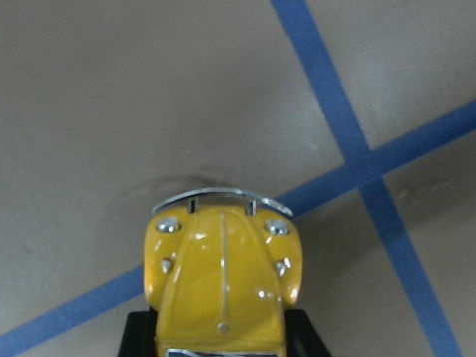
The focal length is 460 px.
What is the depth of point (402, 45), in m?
0.168
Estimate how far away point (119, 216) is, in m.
0.176
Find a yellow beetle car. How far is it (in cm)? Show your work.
Pixel: (223, 250)
Opposite edges: (147, 299), (296, 299)
Apparent span = 296 - 147 = 149 px
Real span ≈ 4.7 cm
Distance from the camera = focal length × real span / apparent span = 460 × 4.7 / 149 = 14.5 cm
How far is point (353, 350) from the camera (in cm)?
18.5
